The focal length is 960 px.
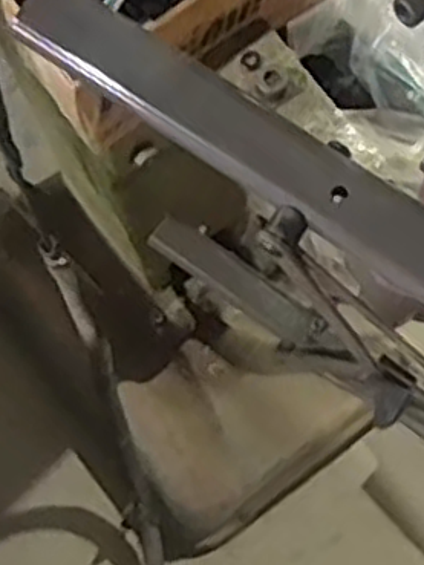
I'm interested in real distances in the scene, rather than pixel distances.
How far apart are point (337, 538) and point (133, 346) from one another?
14.75 inches

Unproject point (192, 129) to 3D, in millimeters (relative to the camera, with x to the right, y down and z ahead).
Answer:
(-7, -55, 349)

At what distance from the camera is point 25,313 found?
4.158 ft

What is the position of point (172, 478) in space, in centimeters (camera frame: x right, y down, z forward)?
(-5.1, 25.4, 124.4)

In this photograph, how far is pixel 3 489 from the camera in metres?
1.28

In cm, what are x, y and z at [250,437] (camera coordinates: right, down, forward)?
(5.1, 20.3, 125.3)

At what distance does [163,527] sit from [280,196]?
0.96 meters

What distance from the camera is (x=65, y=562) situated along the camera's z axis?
4.186 ft

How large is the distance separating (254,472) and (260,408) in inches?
3.36

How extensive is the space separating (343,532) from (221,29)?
0.89 meters

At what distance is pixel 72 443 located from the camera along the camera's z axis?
131.7cm

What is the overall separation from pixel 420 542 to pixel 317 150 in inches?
40.52

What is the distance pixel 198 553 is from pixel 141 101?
0.98m

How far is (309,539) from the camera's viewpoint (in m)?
1.27

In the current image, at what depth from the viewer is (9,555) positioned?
1.27 meters

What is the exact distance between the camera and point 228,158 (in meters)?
0.35

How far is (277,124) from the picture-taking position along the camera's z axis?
0.35 metres

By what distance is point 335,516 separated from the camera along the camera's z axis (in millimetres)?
1274
